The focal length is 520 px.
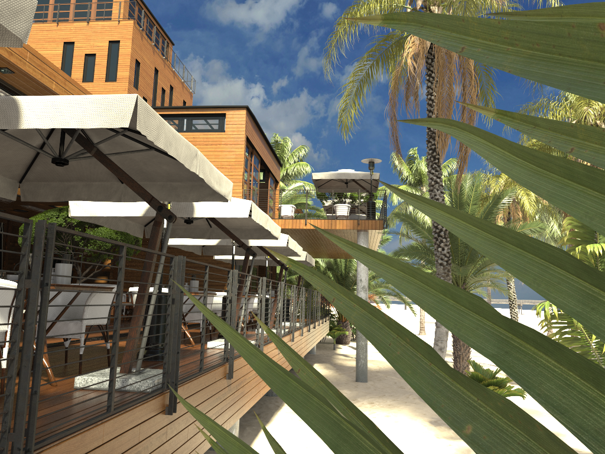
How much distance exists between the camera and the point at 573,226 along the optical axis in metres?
6.89

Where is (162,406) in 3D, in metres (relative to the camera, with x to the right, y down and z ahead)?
(-1.00, 1.35, 3.72)

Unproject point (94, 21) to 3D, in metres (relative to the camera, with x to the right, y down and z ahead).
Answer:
(-11.14, -10.45, 28.03)

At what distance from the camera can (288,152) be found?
43224mm

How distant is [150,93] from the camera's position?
3018 cm

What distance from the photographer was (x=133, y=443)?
3259 millimetres

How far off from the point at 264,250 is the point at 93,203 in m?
4.76

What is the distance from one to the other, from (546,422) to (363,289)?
681 cm

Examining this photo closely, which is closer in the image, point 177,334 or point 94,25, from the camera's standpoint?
point 177,334

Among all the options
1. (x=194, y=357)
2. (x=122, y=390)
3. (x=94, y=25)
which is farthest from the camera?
(x=94, y=25)

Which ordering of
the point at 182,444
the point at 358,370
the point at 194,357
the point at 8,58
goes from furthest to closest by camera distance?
the point at 358,370
the point at 194,357
the point at 8,58
the point at 182,444

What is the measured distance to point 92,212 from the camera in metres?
6.63

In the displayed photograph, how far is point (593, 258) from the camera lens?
6.55 metres

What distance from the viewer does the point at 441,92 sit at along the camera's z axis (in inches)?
504

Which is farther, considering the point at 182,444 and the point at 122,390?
the point at 182,444

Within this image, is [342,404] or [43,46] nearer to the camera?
[342,404]

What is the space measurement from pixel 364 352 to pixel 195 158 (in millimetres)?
13656

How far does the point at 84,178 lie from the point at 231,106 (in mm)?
12571

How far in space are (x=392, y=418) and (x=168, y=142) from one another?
9408 millimetres

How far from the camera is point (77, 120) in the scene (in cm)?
314

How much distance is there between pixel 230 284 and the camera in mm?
5739

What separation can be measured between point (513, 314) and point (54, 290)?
22.3 metres

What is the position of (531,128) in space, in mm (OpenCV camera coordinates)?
(80, -31, 182)
